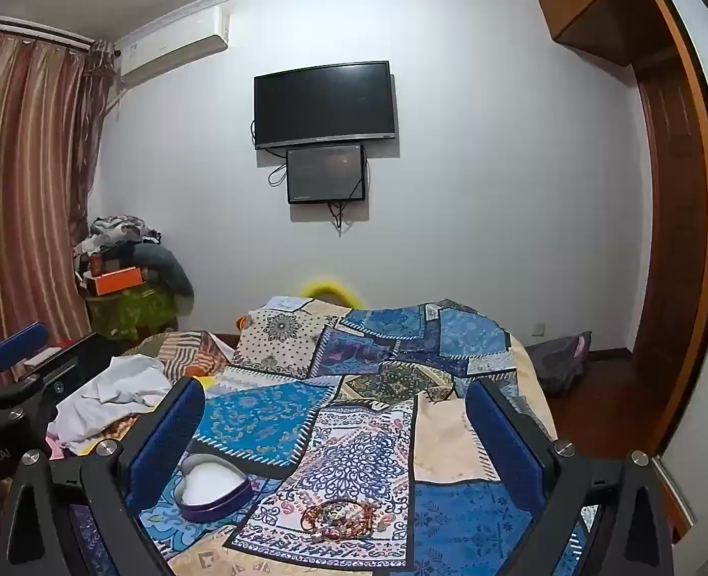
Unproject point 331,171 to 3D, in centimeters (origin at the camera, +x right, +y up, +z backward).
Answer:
(-10.5, 58.1, -149.0)

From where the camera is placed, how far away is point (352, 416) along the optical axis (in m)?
0.48

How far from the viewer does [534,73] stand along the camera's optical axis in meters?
1.28

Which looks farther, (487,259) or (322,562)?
(487,259)

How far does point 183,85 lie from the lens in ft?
4.91

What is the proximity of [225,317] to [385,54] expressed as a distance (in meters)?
1.82

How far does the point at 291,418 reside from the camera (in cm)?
49.2

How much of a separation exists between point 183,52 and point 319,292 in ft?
5.93

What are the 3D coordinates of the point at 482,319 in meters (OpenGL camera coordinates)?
(0.400, -0.095, -0.917)

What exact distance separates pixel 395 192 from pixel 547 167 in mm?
896

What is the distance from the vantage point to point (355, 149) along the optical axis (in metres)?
1.45

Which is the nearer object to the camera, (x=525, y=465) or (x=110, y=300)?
(x=525, y=465)

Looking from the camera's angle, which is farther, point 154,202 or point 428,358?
point 154,202

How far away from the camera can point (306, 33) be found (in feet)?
4.47

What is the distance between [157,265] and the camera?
1.55m

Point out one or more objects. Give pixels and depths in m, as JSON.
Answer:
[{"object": "quilt", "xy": [459, 527], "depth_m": 0.238}, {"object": "jewelry", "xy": [337, 517], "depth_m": 0.269}]

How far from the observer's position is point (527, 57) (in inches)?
49.54

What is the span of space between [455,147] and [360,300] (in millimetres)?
976
